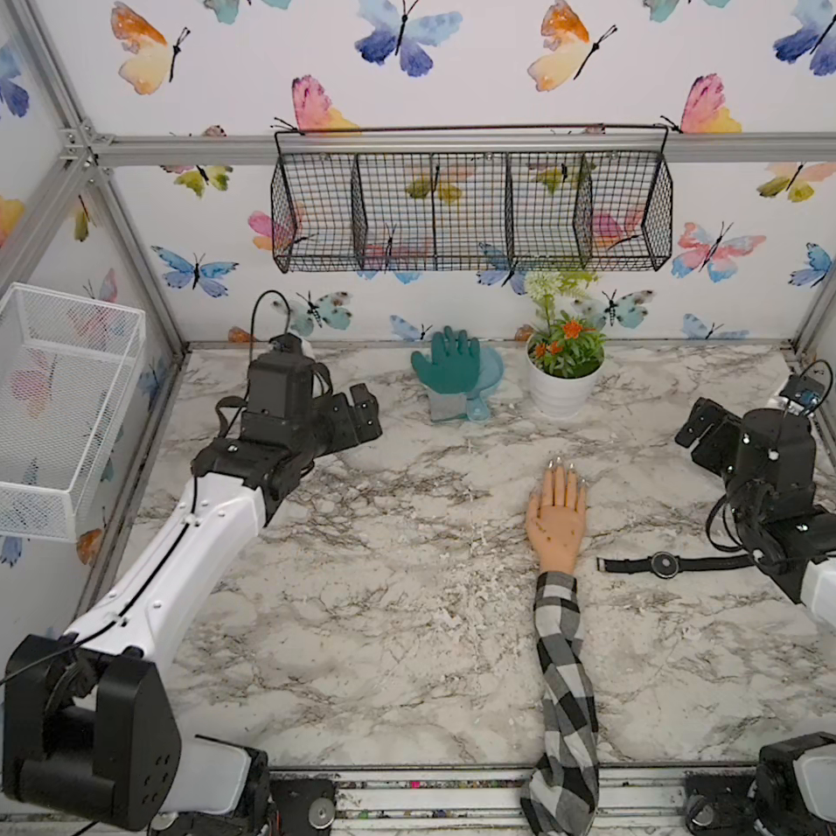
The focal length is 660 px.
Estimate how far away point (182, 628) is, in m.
0.485
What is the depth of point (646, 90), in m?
0.918
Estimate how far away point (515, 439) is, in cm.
109.4
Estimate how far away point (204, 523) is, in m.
0.526
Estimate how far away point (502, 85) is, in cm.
90.9
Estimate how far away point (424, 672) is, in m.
0.862
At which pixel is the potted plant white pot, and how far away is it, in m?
(565, 358), 1.026 m
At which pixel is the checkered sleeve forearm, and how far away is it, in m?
(560, 794), 0.707 m
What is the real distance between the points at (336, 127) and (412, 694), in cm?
78.8
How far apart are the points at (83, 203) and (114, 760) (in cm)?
85.4
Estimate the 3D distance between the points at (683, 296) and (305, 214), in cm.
66.6
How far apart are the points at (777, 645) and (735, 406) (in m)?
0.423
